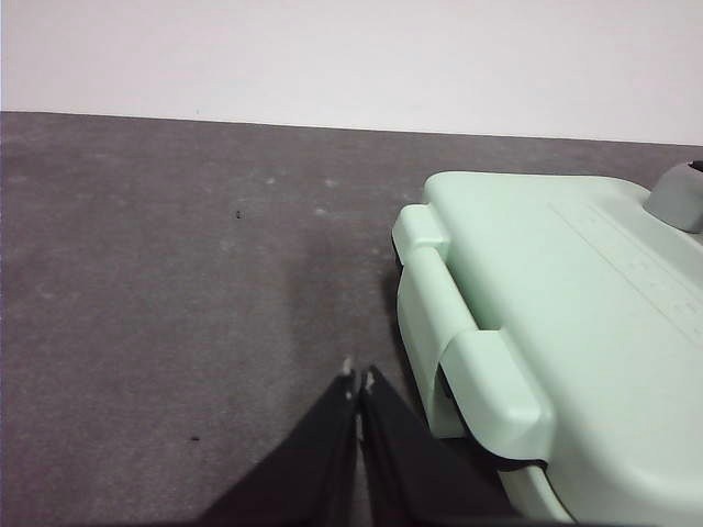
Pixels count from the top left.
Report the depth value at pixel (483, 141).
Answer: Approx. 71.1 cm.
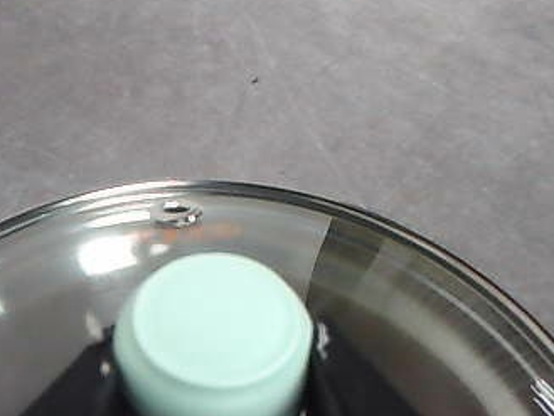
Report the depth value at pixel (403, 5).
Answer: Approx. 57.6 cm.
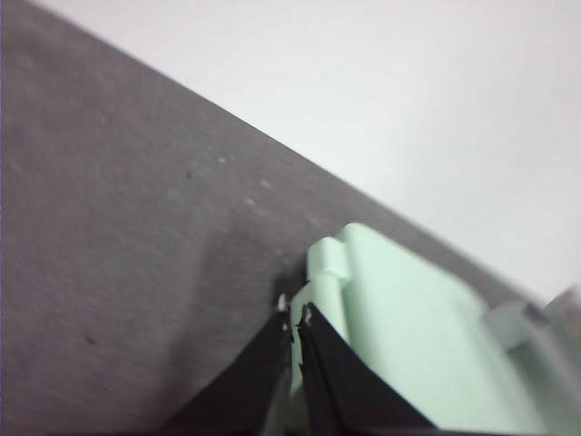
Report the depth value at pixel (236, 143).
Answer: Approx. 60.2 cm.
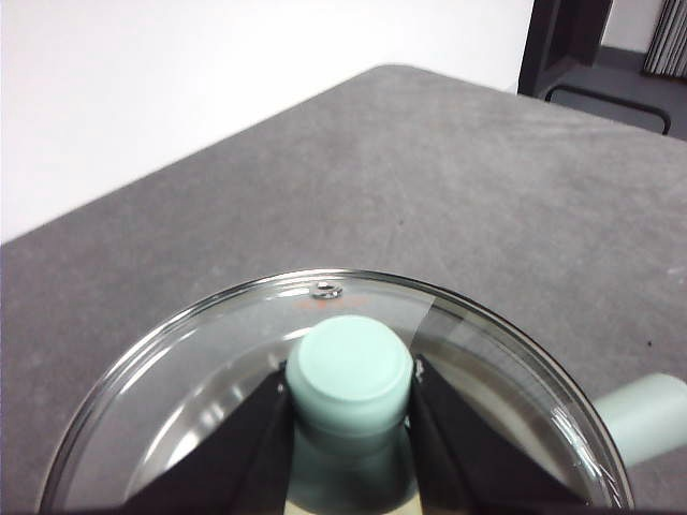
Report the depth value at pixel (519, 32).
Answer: Approx. 118.1 cm.
